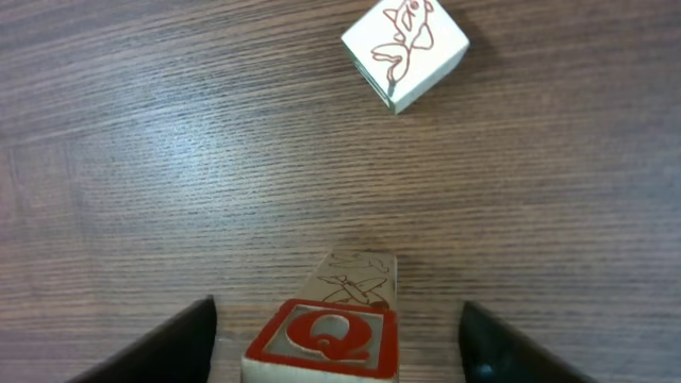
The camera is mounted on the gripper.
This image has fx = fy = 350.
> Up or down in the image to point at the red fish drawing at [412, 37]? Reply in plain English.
Up, as the camera sees it.
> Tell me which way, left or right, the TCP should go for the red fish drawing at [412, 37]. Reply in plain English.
Right, as far as I can tell.
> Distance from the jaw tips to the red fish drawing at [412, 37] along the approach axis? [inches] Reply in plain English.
The red fish drawing at [412, 37]: 2.0 inches.
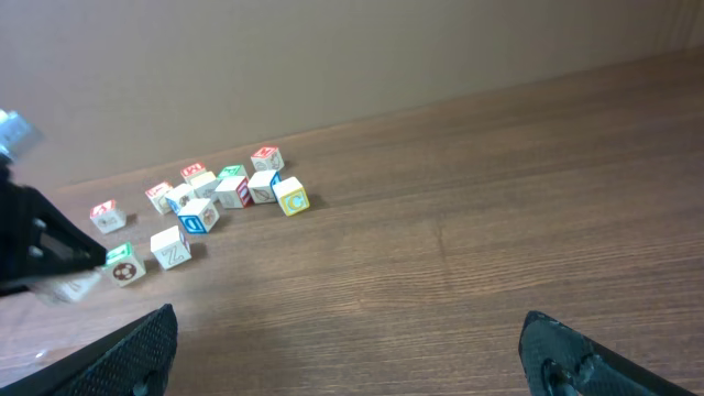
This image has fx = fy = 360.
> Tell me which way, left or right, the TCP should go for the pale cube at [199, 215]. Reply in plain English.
Left, as far as I can tell.
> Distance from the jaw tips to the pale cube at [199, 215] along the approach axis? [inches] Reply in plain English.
The pale cube at [199, 215]: 11.6 inches.
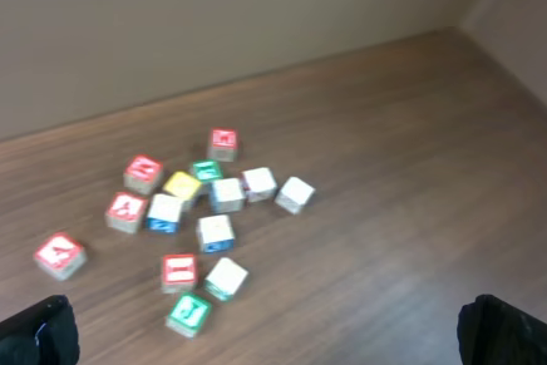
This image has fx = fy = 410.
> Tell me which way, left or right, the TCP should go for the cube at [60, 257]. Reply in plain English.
Left, as far as I can tell.
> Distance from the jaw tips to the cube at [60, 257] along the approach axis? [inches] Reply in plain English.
The cube at [60, 257]: 9.6 inches.
